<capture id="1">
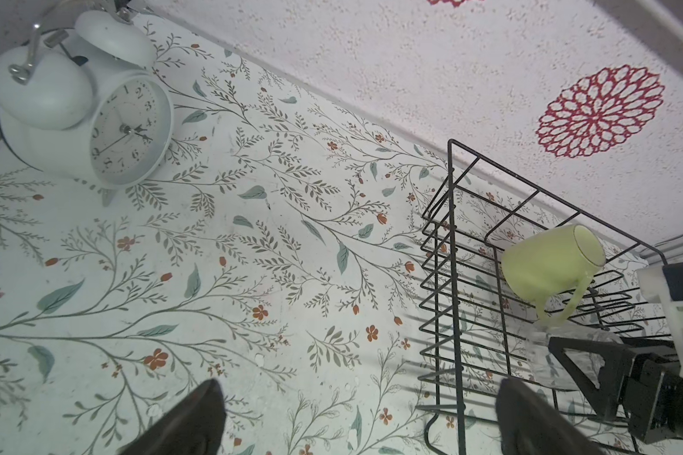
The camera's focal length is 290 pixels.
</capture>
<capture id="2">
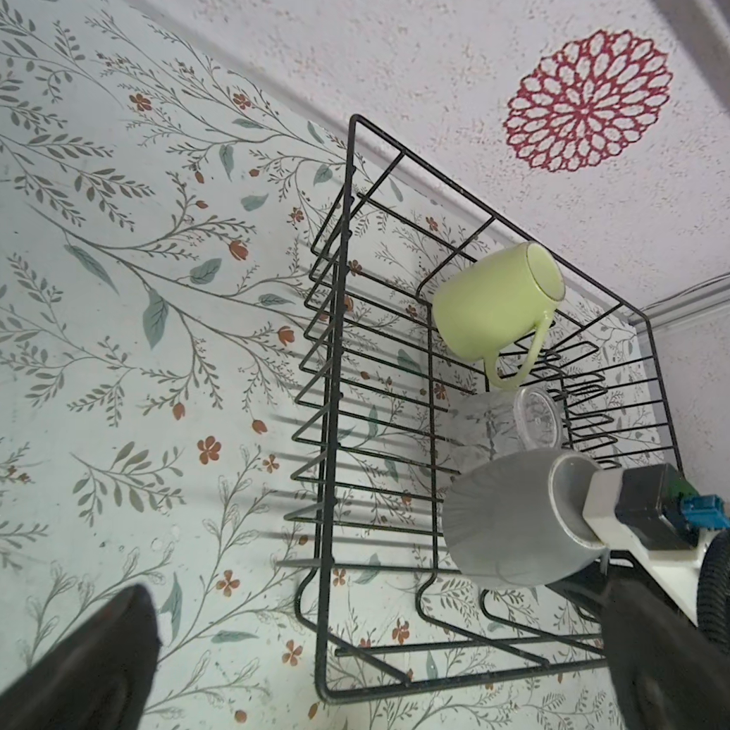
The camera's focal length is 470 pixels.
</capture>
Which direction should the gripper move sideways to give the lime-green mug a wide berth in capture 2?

left

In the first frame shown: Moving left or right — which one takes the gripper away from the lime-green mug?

left

